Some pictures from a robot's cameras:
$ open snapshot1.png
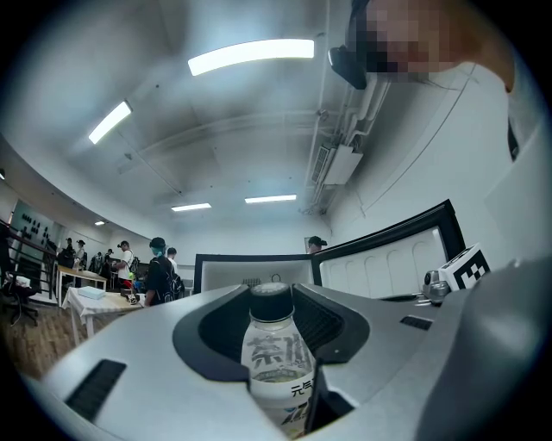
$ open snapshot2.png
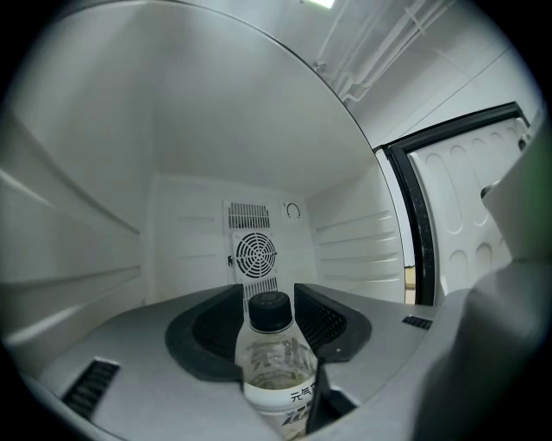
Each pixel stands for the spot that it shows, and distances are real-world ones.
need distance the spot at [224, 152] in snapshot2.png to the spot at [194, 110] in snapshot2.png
0.2 ft.

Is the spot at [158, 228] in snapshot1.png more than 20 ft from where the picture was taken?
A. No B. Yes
A

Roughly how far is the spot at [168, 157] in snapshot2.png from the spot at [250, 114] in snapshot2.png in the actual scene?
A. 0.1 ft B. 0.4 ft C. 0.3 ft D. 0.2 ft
B

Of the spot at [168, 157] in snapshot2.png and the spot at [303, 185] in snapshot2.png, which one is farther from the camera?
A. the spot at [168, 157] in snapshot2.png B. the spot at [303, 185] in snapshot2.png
B

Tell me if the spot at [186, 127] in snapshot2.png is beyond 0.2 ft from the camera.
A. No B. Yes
B

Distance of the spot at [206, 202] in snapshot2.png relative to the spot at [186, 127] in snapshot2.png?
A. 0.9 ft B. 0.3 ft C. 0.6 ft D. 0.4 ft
D

